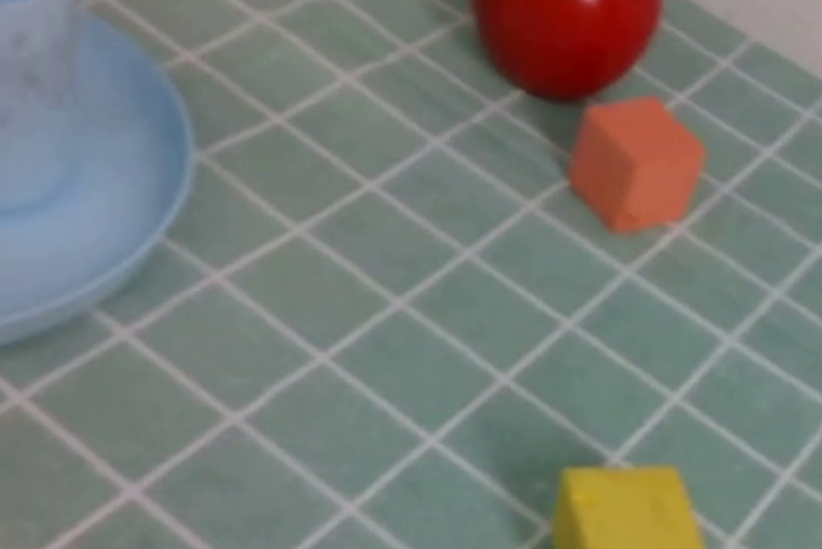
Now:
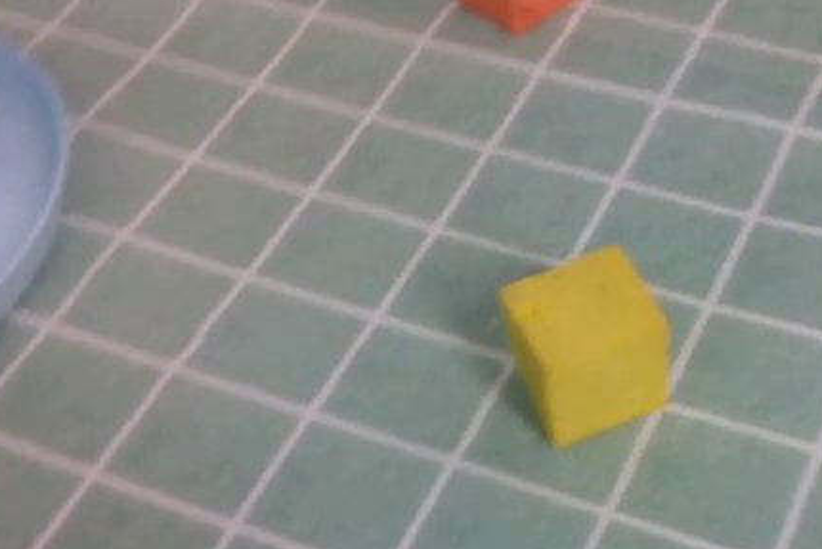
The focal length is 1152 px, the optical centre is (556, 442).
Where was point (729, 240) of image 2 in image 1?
[762, 489]
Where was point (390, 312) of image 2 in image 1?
[445, 441]
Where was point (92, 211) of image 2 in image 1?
[192, 243]
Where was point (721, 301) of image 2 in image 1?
[743, 542]
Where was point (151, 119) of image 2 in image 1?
[276, 180]
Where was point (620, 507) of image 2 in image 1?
out of view
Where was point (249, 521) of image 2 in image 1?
out of view
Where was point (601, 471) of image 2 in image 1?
out of view
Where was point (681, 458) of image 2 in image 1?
out of view
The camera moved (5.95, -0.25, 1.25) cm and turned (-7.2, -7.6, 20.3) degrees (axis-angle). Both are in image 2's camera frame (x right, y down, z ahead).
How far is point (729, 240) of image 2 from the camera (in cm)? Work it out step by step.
Same point in image 1: (762, 489)
Lens distortion: small
With the camera's turn undone = (762, 489) rotated by (7.2, 7.6, -20.3) degrees = (901, 241)
Disparity in x = 901 - 729 = 172 px
Pixels from centre = 901 - 556 = 345 px
Depth = (focal length * move right - pixels from centre * move ahead) / disparity = (1152 * 5.95 - 345 * 1.25) / 172 = (6854.4 - 431.25) / 172 = 6423.15 / 172 = 37.3 cm
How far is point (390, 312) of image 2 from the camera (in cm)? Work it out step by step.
Same point in image 1: (445, 441)
Lens distortion: small
With the camera's turn undone = (445, 441) rotated by (7.2, 7.6, -20.3) degrees = (576, 311)
Disparity in x = 576 - 390 = 186 px
Pixels from centre = 576 - 556 = 20 px
Depth = (focal length * move right - pixels from centre * move ahead) / disparity = (1152 * 5.95 - 20 * 1.25) / 186 = (6854.4 - 25) / 186 = 6829.4 / 186 = 36.7 cm
